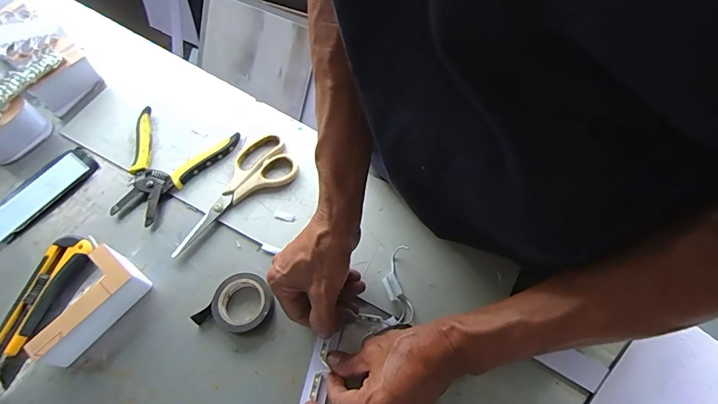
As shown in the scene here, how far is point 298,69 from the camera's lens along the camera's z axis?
1.35 metres

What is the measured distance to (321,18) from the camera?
1.159 feet

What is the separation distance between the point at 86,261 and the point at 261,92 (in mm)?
1038

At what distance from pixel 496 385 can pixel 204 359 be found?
29.1 cm

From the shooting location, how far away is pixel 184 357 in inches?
16.51

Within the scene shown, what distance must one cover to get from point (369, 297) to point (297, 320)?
0.267 ft

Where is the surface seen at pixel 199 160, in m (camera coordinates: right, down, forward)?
(-0.202, -0.053, 0.517)

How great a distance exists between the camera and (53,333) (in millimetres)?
388

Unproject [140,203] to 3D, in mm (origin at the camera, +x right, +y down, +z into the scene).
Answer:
(-272, 1, 505)

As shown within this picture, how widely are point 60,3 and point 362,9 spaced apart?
60.7 cm

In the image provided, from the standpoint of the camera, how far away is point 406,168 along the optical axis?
1.103 feet

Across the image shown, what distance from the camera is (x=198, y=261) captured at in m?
0.47

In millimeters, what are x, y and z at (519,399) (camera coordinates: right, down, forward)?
(152, 187, 385)

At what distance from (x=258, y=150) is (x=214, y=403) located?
0.951 feet

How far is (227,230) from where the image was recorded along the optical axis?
0.48 m

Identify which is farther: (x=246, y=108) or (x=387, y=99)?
(x=246, y=108)

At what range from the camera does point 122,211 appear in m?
0.50

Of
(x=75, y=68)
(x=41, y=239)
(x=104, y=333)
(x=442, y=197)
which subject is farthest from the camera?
(x=75, y=68)

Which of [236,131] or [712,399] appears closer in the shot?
[712,399]

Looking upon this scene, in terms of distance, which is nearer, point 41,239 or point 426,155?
point 426,155

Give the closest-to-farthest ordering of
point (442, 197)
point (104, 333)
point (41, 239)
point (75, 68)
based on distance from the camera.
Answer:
point (442, 197)
point (104, 333)
point (41, 239)
point (75, 68)

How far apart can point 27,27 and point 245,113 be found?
352mm

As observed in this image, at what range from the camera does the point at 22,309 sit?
1.400 ft
